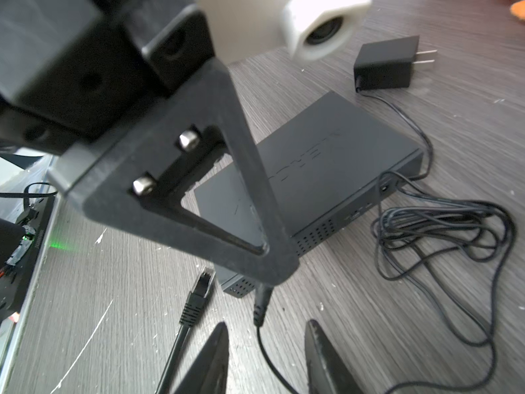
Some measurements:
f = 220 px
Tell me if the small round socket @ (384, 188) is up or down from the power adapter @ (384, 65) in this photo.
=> Down
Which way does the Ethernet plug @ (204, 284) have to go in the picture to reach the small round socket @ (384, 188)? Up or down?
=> Up
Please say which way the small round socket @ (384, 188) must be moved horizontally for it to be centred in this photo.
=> Left
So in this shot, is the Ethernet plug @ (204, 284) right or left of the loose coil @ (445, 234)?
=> Left
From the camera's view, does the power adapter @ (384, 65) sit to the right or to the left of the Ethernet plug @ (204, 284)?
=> Right
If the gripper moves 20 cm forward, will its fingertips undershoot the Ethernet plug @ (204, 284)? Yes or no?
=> No
